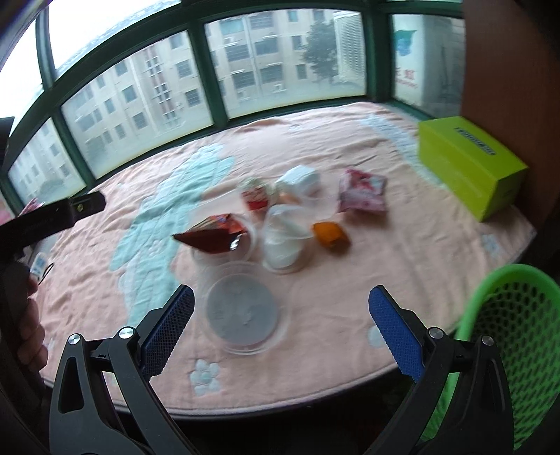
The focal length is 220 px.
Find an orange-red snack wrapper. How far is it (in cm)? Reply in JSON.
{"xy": [213, 234], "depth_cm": 21.1}
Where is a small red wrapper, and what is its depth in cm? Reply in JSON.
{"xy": [255, 197], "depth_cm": 31.3}
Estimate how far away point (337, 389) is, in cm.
15.2
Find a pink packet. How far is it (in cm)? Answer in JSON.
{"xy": [362, 190], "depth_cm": 30.3}
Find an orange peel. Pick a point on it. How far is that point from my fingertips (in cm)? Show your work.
Where the fingertips would meet: pixel (283, 285), depth ≈ 12.9 cm
Orange peel: pixel (327, 234), depth ≈ 25.9 cm
Forward = object depth − fingertip depth = 25.9 − 12.9 = 13.0 cm
Right of the fingertips ≈ 5.4 cm
Down from the fingertips ≈ -2.6 cm
Distance = √(forward² + right² + down²) = √(13.0² + 5.4² + (-2.6)²) = 14.3 cm
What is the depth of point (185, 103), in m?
0.595
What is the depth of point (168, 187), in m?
0.463
